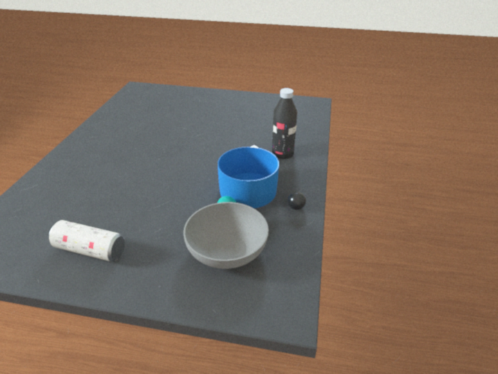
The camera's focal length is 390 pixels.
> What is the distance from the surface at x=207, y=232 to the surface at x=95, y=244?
21 centimeters.
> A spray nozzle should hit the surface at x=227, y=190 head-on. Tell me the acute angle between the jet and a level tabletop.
2°.
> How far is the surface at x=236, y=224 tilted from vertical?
51°.
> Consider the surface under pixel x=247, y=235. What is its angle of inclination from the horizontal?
33°.
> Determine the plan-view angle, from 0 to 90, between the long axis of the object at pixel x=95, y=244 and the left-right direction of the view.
17°.
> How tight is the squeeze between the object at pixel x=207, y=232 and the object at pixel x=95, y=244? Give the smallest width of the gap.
12 centimeters.
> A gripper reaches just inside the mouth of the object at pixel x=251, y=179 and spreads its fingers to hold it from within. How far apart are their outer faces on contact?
13 centimeters.
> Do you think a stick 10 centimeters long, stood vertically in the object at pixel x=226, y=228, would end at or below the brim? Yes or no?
No.
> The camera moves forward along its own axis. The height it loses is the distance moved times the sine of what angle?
37°.
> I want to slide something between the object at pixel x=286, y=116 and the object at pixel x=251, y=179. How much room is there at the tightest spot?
9 centimeters.
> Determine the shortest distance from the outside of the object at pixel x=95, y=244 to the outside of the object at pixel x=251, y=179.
23 centimeters.
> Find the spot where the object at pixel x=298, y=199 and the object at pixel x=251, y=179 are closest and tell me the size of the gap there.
4 centimeters.
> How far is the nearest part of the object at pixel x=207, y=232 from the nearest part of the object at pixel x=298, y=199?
10 centimeters.
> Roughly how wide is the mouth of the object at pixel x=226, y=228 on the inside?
15 centimeters.
